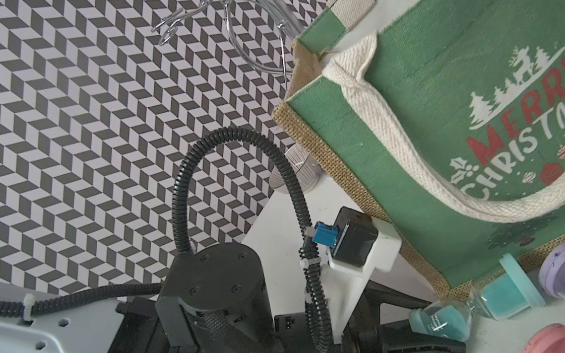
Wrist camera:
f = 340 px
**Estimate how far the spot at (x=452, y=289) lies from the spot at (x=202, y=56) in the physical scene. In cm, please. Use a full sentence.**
Measured in 3D, the distance from the spot at (x=202, y=56) to the spot at (x=452, y=289) is 66.6cm.

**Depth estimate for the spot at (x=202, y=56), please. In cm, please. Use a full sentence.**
Seen from the camera, the spot at (x=202, y=56) lies at a depth of 76.9cm.

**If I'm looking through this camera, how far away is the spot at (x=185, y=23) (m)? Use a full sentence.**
The camera is separated from the spot at (x=185, y=23) by 0.747m.

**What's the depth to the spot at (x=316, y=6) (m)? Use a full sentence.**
From where the picture was taken, the spot at (x=316, y=6) is about 0.744m away.

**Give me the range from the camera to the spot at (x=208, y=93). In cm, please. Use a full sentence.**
The spot at (x=208, y=93) has a depth from the camera of 77.7cm.

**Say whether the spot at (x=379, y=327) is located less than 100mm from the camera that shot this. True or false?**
false

